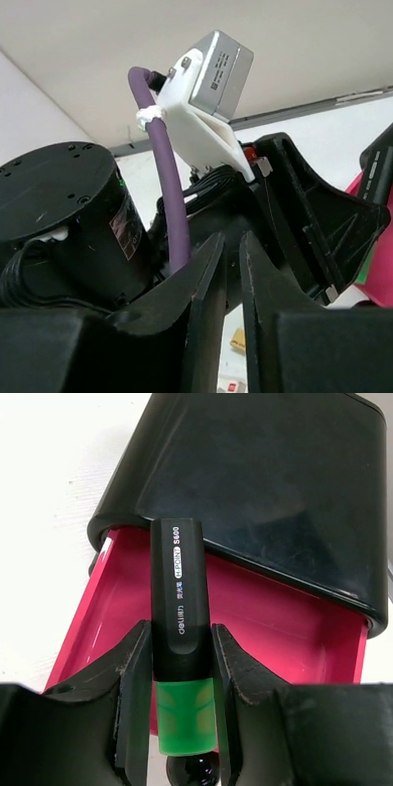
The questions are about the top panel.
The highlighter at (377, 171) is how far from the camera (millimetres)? 274 millimetres.
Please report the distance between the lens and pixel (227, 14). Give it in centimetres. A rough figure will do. 64 centimetres.
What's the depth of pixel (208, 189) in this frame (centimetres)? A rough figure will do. 20 centimetres.
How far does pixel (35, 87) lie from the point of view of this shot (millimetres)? 919 millimetres.
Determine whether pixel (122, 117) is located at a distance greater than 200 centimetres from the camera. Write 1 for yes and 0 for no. 0
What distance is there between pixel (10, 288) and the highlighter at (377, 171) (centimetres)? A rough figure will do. 24 centimetres.
